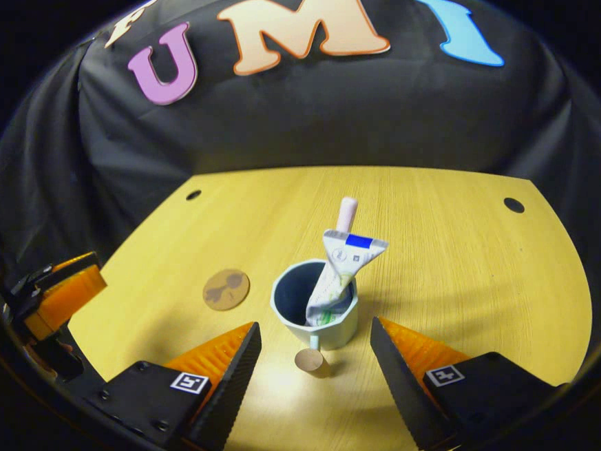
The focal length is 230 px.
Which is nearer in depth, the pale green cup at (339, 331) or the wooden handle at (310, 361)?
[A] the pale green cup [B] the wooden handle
[B] the wooden handle
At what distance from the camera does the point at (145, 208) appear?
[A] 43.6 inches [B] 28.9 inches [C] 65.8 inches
[B] 28.9 inches
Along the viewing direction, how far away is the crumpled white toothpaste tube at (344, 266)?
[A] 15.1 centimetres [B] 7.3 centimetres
[A] 15.1 centimetres
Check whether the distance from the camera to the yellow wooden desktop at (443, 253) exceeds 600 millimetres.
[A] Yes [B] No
[B] No
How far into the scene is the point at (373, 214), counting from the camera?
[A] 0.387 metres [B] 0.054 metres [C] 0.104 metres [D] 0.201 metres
[A] 0.387 metres
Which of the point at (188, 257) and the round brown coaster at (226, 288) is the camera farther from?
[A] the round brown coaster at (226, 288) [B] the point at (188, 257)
[B] the point at (188, 257)
